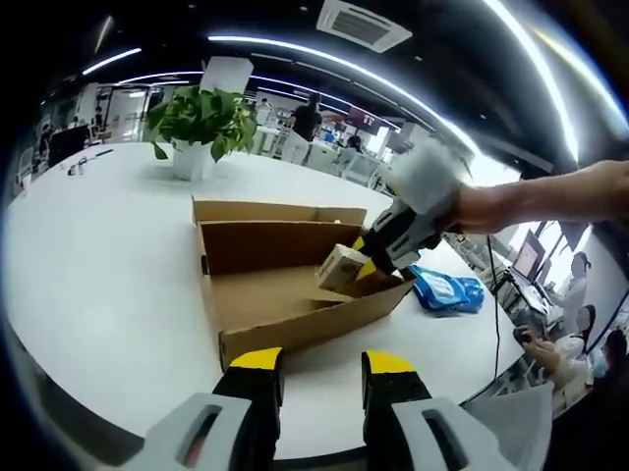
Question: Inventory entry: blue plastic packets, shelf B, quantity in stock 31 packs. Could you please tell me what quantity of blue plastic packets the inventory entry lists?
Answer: The inventory entry lists 31 packs.

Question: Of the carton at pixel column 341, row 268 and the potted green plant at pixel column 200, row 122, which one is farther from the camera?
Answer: The potted green plant.

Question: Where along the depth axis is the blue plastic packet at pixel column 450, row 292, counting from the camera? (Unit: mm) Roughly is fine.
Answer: Around 418 millimeters.

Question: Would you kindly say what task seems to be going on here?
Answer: A hand-held gripper seems to be putting a small box into an open cardboard box, or taking it out.

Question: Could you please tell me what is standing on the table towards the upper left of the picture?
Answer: It is a leafy green plant in a white pot.

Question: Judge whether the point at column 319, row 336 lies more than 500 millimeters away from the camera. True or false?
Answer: False.

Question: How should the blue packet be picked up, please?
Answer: Gently, without squeezing hard.

